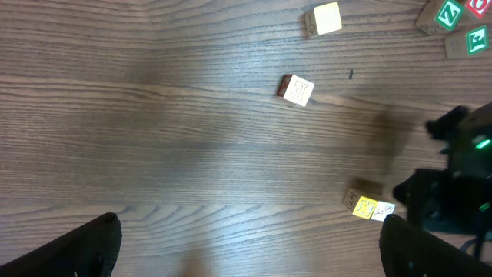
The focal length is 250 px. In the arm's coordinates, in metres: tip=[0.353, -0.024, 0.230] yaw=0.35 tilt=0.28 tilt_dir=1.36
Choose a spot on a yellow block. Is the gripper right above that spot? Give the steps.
Yellow block: at (364, 208)
Spot straight below the gripper: (219, 124)
Error right in the image ≈ 0.204 m
Error up in the image ≈ -0.118 m
Image right, in the arm's axes = (cos(yaw), sin(yaw)) = (cos(0.35), sin(0.35)) = (0.939, 0.343)
Image up, in the arm's axes = (-sin(yaw), cos(yaw)) = (-0.343, 0.939)
Move = error right × image right + error up × image up = 0.204 × (0.939, 0.343) + (-0.118) × (-0.343, 0.939) = (0.232, -0.041) m
Target = tip + move = (0.353, -0.024) + (0.232, -0.041) = (0.585, -0.065) m
Distance to move = √(0.232² + (-0.041)²) = 0.236 m
Lined up (within 0.02 m)? 0.236 ≥ 0.02, so no
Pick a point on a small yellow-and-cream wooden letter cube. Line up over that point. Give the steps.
Small yellow-and-cream wooden letter cube: at (321, 18)
Spot straight below the gripper: (219, 124)
Error right in the image ≈ 0.117 m
Error up in the image ≈ 0.127 m
Image right, in the arm's axes = (cos(yaw), sin(yaw)) = (cos(0.35), sin(0.35)) = (0.939, 0.343)
Image up, in the arm's axes = (-sin(yaw), cos(yaw)) = (-0.343, 0.939)
Move = error right × image right + error up × image up = 0.117 × (0.939, 0.343) + 0.127 × (-0.343, 0.939) = (0.066, 0.159) m
Target = tip + move = (0.353, -0.024) + (0.066, 0.159) = (0.419, 0.135) m
Distance to move = √(0.066² + 0.159²) = 0.172 m
Already lined up (within 0.02 m)? 0.172 ≥ 0.02, so no
